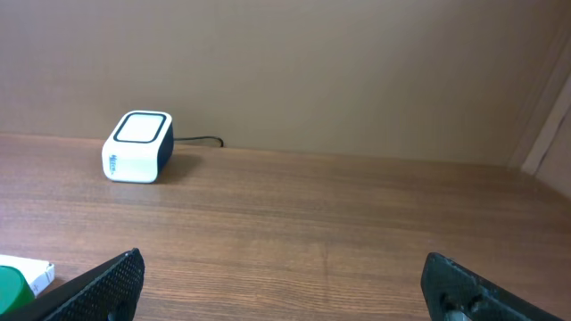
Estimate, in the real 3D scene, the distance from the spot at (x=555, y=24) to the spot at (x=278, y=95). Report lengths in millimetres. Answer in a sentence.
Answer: I'd say 532 millimetres.
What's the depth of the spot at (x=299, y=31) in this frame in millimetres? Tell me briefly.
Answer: Depth: 542 millimetres.
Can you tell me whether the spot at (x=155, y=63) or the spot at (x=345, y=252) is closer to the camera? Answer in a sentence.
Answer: The spot at (x=345, y=252) is closer to the camera.
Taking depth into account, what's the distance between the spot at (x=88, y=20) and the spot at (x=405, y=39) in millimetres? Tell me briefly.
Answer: Roughly 595 millimetres.
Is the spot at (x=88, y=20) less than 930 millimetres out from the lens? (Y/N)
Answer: Y
